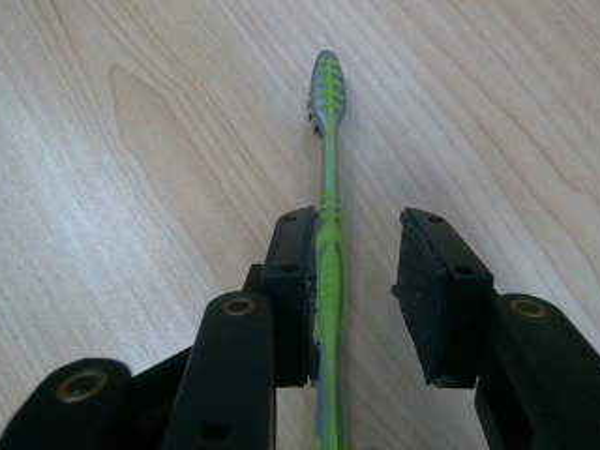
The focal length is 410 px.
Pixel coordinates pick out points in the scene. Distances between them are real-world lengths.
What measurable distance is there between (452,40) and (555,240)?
9.5 centimetres

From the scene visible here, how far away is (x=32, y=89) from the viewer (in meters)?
0.164

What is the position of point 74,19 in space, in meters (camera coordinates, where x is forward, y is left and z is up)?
(0.170, 0.093, 0.084)

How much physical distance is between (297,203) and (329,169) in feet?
0.072

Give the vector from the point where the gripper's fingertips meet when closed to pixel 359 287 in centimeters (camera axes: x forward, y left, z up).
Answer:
(4.1, -0.8, -1.7)

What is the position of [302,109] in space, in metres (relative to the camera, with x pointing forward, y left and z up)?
(0.165, -0.001, 0.047)

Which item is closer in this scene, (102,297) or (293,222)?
(293,222)

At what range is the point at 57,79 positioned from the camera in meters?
0.165

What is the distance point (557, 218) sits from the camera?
15.9cm

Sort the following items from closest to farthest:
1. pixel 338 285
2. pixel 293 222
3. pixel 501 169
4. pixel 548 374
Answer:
pixel 548 374 → pixel 293 222 → pixel 338 285 → pixel 501 169

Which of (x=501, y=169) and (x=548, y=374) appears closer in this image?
(x=548, y=374)

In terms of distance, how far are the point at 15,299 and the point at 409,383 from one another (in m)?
0.144

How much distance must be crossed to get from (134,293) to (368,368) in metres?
0.089

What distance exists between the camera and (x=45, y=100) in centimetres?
16.3

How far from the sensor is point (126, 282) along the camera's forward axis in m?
0.151

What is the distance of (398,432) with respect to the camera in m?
0.143

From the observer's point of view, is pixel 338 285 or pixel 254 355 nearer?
pixel 254 355

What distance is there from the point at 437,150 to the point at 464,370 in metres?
0.107

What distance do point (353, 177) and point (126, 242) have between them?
0.089m

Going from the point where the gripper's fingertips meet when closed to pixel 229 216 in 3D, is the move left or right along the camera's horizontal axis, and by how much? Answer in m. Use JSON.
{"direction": "left", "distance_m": 0.040}

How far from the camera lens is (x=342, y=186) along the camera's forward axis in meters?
0.160

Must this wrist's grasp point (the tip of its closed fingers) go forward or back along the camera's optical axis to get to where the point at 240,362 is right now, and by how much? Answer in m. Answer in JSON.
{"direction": "back", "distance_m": 0.053}

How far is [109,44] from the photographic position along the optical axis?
16.9 cm

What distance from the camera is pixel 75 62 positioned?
0.167 meters

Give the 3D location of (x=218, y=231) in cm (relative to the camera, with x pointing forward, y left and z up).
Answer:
(15.5, 3.0, -0.2)

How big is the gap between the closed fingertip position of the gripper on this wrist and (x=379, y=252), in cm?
4.7

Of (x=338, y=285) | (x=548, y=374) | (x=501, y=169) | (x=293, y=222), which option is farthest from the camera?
(x=501, y=169)
